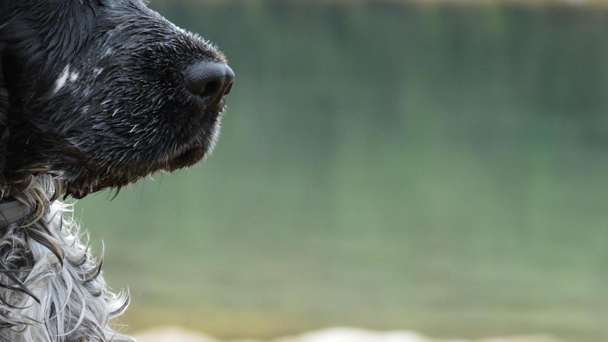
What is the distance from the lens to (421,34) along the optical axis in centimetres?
4435

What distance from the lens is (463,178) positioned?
20459 millimetres

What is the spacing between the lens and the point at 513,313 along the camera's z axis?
1307cm

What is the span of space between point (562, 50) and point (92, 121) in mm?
36755

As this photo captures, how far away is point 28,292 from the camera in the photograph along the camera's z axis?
3067mm

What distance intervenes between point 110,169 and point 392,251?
1253 cm

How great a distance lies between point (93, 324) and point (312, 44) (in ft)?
125

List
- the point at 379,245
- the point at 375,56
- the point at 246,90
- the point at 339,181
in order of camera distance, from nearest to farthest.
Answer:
the point at 379,245, the point at 339,181, the point at 246,90, the point at 375,56

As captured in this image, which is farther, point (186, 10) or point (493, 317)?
point (186, 10)

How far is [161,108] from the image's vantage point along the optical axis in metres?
3.23

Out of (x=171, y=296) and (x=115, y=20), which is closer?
(x=115, y=20)

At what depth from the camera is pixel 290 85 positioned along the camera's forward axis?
1251 inches

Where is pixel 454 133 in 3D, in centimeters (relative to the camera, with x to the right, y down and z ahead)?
(308, -78, 2501)

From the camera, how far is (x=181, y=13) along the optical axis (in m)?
49.6

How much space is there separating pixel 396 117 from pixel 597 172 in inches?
267

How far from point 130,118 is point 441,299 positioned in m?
10.6

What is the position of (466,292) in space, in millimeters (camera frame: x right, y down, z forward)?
(1812, 1361, 13788)

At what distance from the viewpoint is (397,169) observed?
21.3 meters

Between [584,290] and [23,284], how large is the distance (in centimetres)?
1170

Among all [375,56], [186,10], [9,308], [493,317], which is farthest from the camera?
[186,10]

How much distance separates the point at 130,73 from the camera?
10.5 ft

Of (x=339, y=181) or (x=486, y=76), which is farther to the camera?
(x=486, y=76)

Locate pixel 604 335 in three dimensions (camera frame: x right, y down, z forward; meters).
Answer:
(2.98, 1.64, 12.37)
